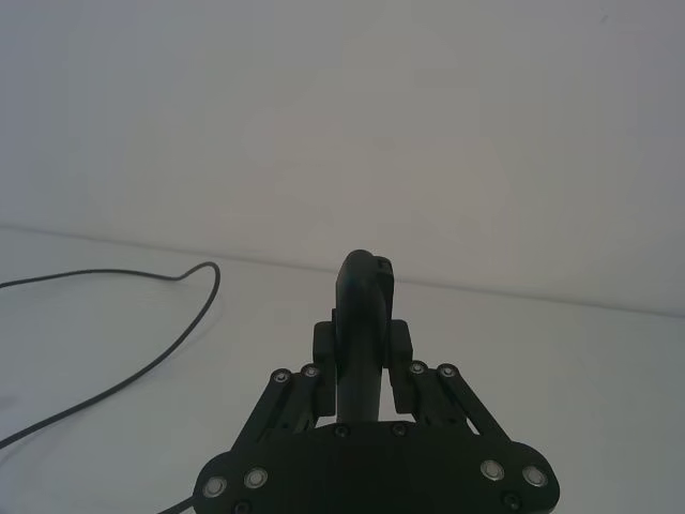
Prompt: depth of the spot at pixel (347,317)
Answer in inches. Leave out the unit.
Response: 6.2

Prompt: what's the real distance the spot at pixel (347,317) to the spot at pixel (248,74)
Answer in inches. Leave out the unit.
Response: 16.9

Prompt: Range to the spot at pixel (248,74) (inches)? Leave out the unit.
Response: 19.5

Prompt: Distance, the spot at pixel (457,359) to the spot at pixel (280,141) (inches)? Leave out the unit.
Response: 12.9

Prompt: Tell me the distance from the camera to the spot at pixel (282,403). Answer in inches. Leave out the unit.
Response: 5.5

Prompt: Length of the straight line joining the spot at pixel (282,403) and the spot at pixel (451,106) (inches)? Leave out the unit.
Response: 15.9

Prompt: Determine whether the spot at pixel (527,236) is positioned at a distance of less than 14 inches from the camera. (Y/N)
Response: N

